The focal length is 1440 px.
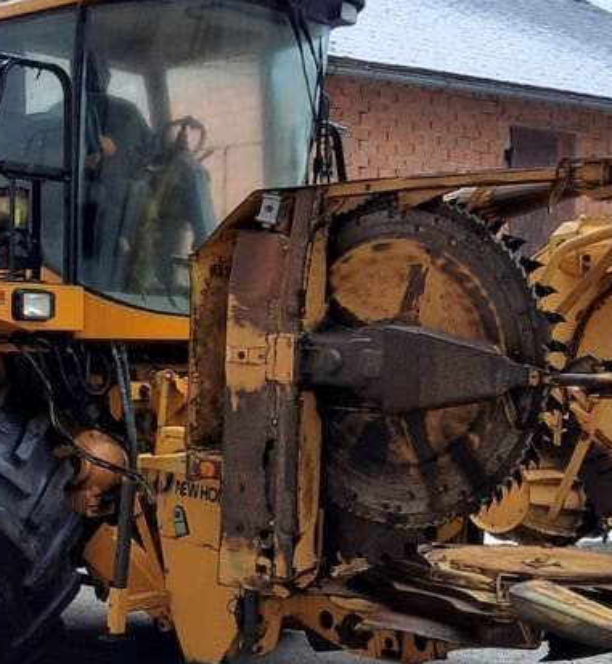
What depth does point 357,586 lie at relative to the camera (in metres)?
4.76

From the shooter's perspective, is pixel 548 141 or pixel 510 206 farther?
pixel 548 141

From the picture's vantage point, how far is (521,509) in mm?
5922

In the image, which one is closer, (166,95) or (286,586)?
(286,586)

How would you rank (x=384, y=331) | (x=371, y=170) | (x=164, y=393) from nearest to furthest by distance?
1. (x=384, y=331)
2. (x=164, y=393)
3. (x=371, y=170)

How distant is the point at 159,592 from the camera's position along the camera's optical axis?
16.9 ft

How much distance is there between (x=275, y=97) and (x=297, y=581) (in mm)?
2119

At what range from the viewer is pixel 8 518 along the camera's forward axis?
4956 millimetres

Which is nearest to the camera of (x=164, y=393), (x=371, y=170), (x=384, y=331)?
(x=384, y=331)

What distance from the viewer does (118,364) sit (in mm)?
5379

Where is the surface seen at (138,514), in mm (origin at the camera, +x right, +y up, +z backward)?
(-603, -657, -5179)

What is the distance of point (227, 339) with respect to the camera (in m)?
4.70

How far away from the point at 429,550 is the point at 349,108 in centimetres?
1020

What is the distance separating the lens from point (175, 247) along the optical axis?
560 cm

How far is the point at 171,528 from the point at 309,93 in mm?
2024

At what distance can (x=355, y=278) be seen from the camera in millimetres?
4620

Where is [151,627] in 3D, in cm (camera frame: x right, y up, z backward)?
(-75, -143, -694)

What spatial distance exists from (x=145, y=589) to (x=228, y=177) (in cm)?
165

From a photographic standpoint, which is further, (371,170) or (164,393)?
(371,170)

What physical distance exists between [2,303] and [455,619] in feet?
6.34

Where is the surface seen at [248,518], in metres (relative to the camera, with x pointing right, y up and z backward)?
(-0.19, -0.60, -4.61)

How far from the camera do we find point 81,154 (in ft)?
17.7

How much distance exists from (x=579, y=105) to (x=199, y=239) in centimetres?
1120
